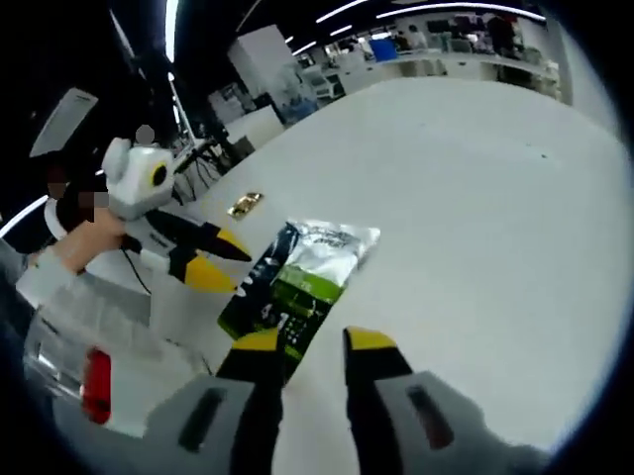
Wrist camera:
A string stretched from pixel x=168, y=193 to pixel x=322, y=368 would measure 23.8 centimeters.
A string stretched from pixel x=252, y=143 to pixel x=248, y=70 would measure 282.1 centimeters.
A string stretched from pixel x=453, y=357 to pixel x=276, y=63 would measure 464.3 centimeters.
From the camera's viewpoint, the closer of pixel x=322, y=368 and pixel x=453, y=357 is pixel x=453, y=357.
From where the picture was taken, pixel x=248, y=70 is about 304.9 centimeters away.
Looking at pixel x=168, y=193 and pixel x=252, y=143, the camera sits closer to pixel x=168, y=193.
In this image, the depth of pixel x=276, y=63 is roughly 301.5 centimeters.
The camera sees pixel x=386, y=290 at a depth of 14.8 centimeters.
